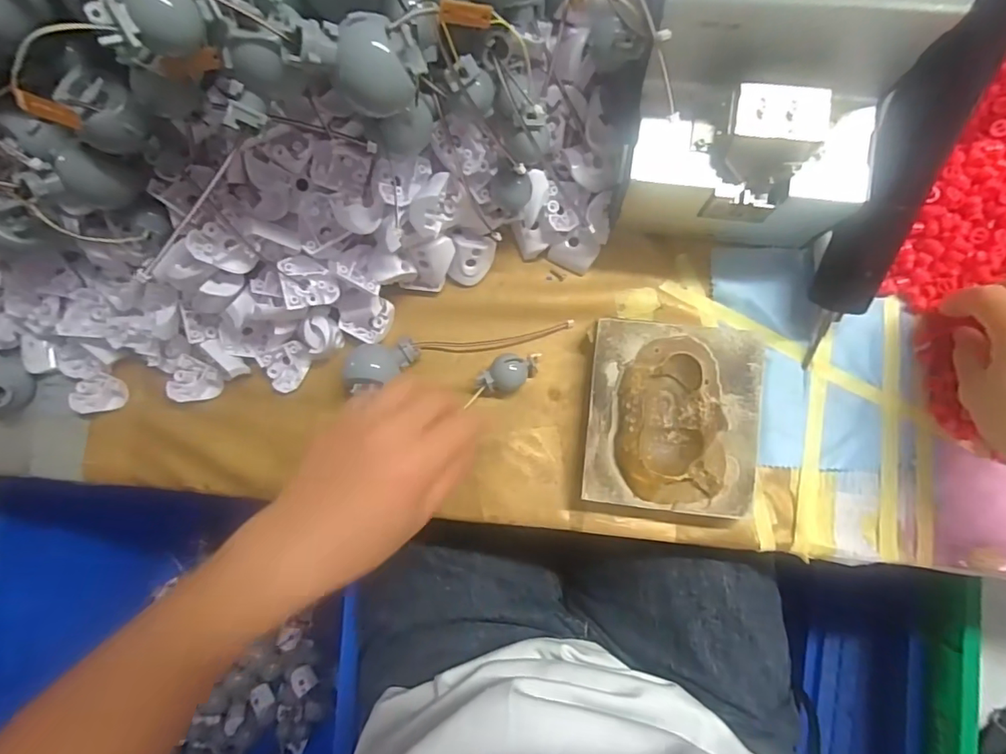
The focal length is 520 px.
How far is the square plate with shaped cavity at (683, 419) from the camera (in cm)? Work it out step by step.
Opposite edges: (678, 324), (661, 511)
Real size: about 11.9 cm
Size in pixels = sqrt((678 - 661)^2 + (511 - 324)^2) = 188 px
Depth = focal length * real size / size in pixels = 520 * 11.9 / 188 = 32.9 cm
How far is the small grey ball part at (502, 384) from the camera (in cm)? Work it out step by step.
Opposite edges: (465, 408), (541, 355)
Real size: about 6.2 cm
Size in pixels = sqrt((541 - 465)^2 + (408 - 355)^2) = 93 px
Depth = focal length * real size / size in pixels = 520 * 6.2 / 93 = 34.7 cm
